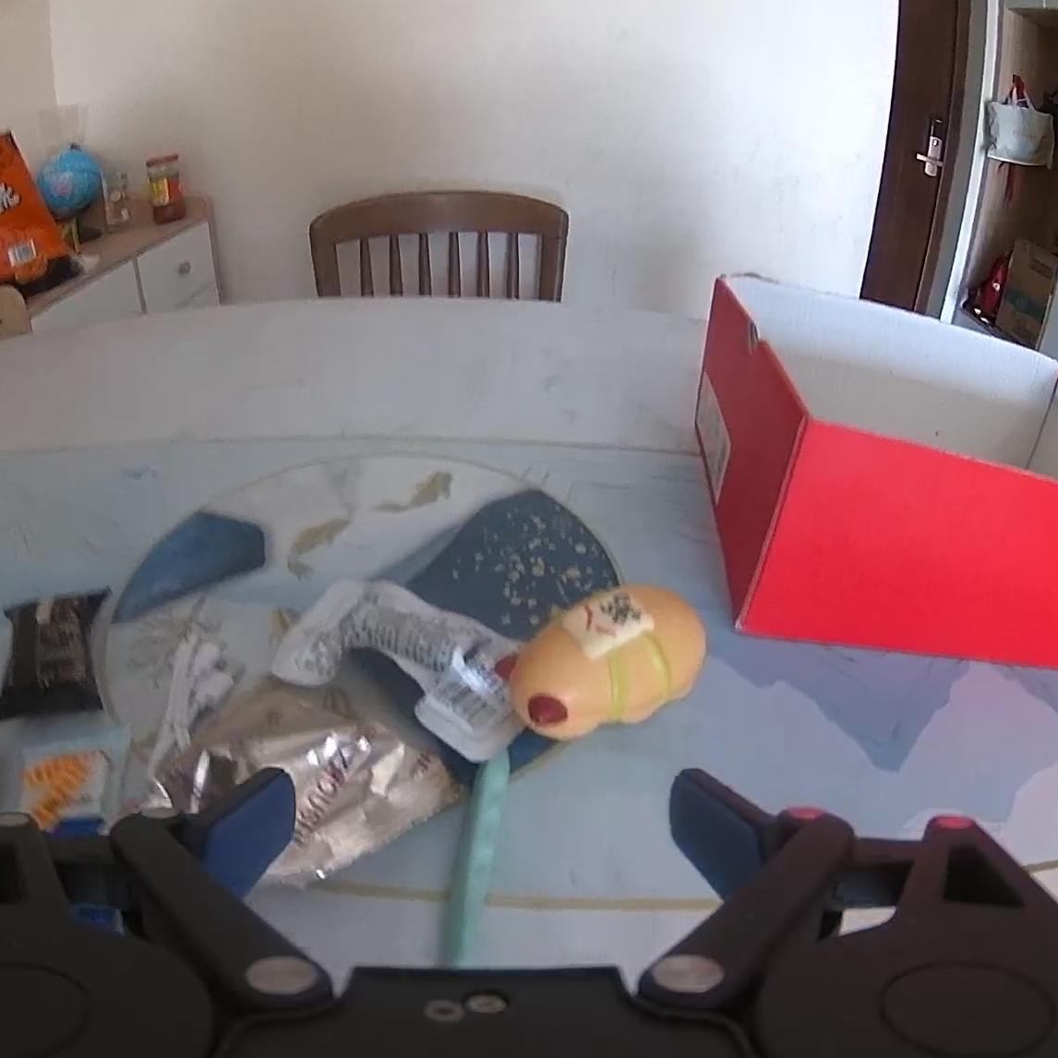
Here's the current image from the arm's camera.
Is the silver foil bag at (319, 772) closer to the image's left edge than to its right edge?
yes

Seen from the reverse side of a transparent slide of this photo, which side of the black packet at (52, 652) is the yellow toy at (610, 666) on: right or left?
left

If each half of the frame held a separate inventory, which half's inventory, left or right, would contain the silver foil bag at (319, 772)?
left

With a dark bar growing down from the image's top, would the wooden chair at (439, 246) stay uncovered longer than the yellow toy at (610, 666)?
no

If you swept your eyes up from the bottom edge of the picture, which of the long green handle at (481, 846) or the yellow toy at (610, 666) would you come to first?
the long green handle

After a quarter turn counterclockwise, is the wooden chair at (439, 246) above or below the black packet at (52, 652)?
above

